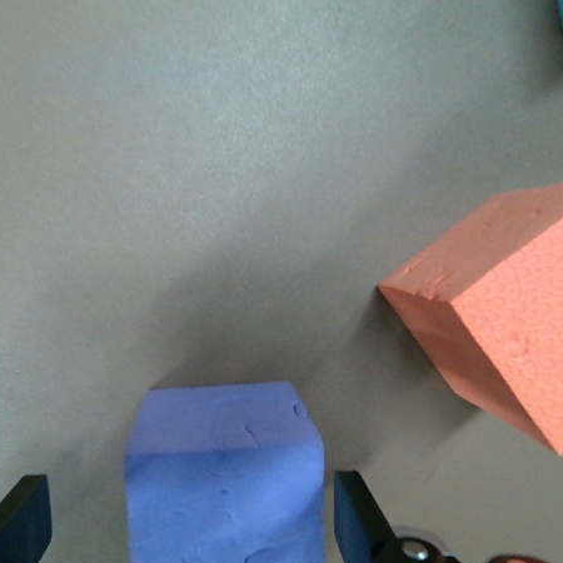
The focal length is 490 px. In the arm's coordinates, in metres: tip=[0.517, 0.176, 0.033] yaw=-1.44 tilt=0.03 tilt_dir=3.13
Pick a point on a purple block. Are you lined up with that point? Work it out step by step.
Purple block: pixel (225, 494)
Spot straight below the gripper: (193, 478)
Gap right in the image ≈ 0.011 m
Gap up in the image ≈ 0.004 m
Image right, in the arm's axes = (cos(yaw), sin(yaw)) = (cos(-1.44), sin(-1.44)) = (0.130, -0.991)
Image up, in the arm's axes = (-sin(yaw), cos(yaw)) = (0.991, 0.130)
Move = gap right × image right + gap up × image up = 0.011 × (0.130, -0.991) + 0.004 × (0.991, 0.130) = (0.005, -0.010) m
Target = tip + move = (0.517, 0.176) + (0.005, -0.010) = (0.522, 0.166) m
Length of the move = √(0.005² + (-0.010)²) = 0.011 m
Lined up (within 0.02 m)? 0.011 < 0.02, so yes
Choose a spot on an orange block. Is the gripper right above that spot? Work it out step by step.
Orange block: pixel (524, 324)
Spot straight below the gripper: (193, 478)
Gap right in the image ≈ 0.096 m
Gap up in the image ≈ 0.056 m
Image right, in the arm's axes = (cos(yaw), sin(yaw)) = (cos(-1.44), sin(-1.44)) = (0.130, -0.991)
Image up, in the arm's axes = (-sin(yaw), cos(yaw)) = (0.991, 0.130)
Move = gap right × image right + gap up × image up = 0.096 × (0.130, -0.991) + 0.056 × (0.991, 0.130) = (0.068, -0.088) m
Target = tip + move = (0.517, 0.176) + (0.068, -0.088) = (0.585, 0.088) m
Length of the move = √(0.068² + (-0.088)²) = 0.111 m
Lined up (within 0.02 m)? 0.111 ≥ 0.02, so no
